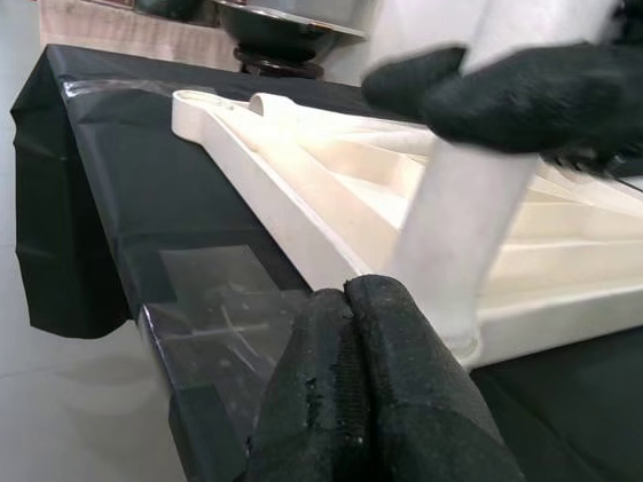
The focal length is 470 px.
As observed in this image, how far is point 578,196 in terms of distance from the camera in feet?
1.442

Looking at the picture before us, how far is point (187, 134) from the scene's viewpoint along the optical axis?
398 millimetres

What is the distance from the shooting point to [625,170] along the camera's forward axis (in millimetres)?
145

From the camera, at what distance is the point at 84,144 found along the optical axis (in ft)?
1.174

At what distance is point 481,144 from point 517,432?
0.135 meters

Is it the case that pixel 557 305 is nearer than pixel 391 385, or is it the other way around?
pixel 391 385

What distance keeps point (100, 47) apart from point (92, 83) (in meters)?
0.719

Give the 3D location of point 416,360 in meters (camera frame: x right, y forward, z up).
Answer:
(0.014, 0.065, -0.017)

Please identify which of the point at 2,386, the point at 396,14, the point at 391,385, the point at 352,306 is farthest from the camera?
the point at 396,14

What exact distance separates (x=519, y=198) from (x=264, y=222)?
17.2 centimetres

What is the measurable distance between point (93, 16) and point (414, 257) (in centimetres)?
114.9

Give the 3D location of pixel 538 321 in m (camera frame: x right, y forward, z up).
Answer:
(0.107, 0.226, -0.039)

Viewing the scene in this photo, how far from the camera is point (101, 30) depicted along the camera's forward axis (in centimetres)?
106.2

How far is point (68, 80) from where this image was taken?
1.566ft

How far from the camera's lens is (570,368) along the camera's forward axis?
24.3 cm

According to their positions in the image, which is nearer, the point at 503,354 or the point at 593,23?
the point at 593,23

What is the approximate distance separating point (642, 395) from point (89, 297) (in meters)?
0.746

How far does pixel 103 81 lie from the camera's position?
18.94 inches

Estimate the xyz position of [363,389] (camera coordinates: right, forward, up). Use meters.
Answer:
(0.006, 0.063, -0.021)

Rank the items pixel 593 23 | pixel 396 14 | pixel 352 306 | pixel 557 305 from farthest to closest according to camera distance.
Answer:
pixel 396 14, pixel 557 305, pixel 593 23, pixel 352 306

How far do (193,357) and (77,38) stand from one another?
1110 millimetres

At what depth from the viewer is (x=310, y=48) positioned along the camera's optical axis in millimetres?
1120

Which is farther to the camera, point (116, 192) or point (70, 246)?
point (70, 246)
